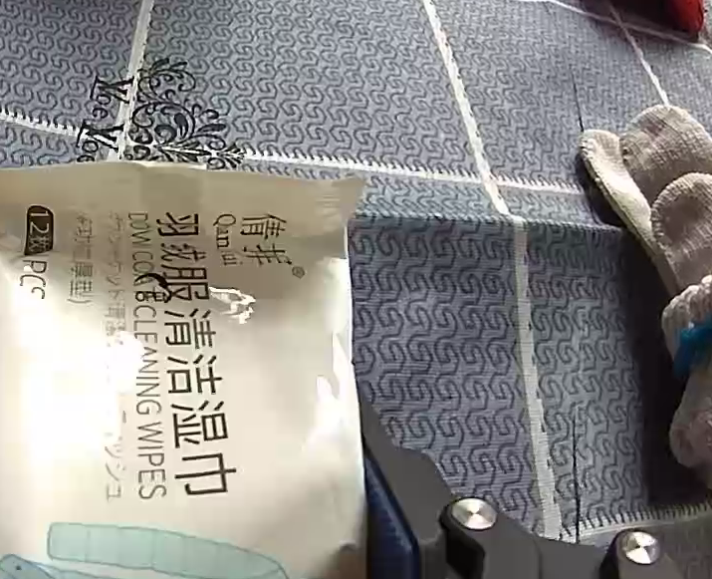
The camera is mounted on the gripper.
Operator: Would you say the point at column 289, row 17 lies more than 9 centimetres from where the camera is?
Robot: Yes.
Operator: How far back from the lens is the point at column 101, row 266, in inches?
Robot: It's about 3.7 inches away.
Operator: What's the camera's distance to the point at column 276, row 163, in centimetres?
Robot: Somewhere near 15.9 centimetres.
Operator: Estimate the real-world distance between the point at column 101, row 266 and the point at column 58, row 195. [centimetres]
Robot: 1.6 centimetres
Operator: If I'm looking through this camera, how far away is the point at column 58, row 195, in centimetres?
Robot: Looks like 9.6 centimetres.
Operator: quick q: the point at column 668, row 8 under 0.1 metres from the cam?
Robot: No.
